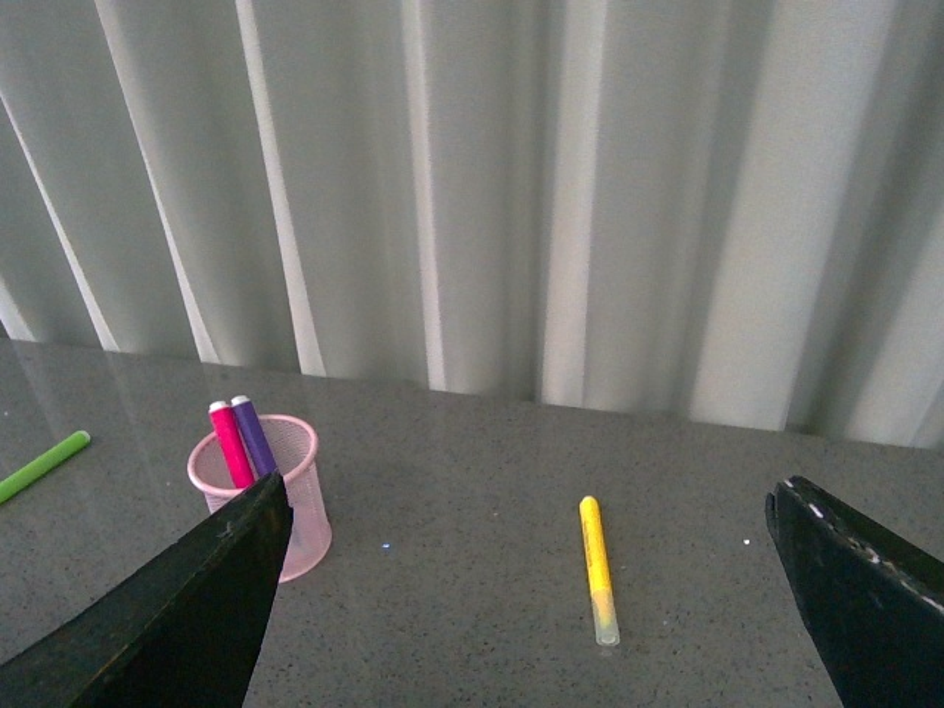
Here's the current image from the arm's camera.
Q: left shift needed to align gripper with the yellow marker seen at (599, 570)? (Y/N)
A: N
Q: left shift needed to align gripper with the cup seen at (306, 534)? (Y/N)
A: Y
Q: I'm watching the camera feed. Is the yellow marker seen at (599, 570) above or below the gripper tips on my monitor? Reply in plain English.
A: The yellow marker seen at (599, 570) appears below the gripper tips in the shot.
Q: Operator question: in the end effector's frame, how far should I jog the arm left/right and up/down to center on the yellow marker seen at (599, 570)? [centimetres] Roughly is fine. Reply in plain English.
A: The in-plane displacement from the gripper axis to the yellow marker seen at (599, 570) amounts to 8 cm to the right and 28 cm down.
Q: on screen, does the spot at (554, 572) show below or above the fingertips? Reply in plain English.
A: In the picture, the spot at (554, 572) is below the fingertips.
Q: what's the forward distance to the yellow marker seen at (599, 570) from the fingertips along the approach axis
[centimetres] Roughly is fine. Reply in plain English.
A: Counting only the direction the gripper points, the yellow marker seen at (599, 570) is ahead of the jaw tips by 22 cm.
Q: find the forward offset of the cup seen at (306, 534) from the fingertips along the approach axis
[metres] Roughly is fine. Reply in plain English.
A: Looking down the gripper's axis, the fingertips are behind the cup seen at (306, 534) by 0.23 m.
